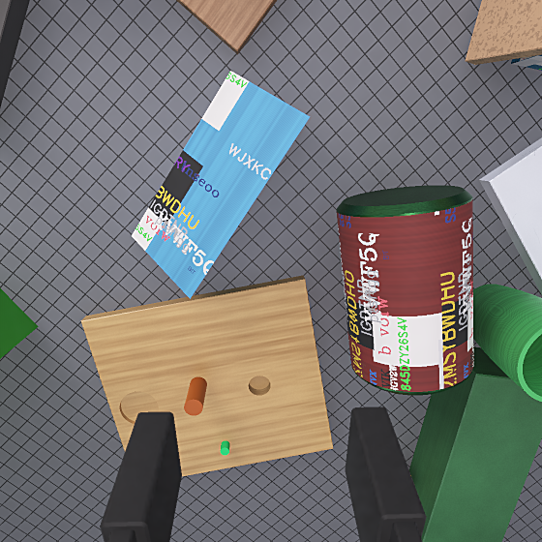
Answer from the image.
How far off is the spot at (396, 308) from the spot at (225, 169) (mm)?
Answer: 123 millimeters
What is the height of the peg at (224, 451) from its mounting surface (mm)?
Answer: 8 millimeters
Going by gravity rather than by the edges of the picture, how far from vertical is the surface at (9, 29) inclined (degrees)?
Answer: 0°
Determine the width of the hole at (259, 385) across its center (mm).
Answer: 16 millimeters
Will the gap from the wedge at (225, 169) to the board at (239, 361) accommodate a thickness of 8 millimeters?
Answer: yep
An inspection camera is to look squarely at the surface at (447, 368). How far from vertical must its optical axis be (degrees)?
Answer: 14°
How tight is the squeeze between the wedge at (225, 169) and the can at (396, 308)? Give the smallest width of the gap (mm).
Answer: 43 millimeters
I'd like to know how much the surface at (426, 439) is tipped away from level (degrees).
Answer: 90°
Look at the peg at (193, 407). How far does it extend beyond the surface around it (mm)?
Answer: 28 millimeters
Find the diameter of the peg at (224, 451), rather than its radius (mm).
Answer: 7 millimeters
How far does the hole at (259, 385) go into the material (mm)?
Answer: 8 millimeters
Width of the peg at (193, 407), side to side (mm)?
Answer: 12 millimeters
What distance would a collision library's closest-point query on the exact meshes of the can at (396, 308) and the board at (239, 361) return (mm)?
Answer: 25 millimeters
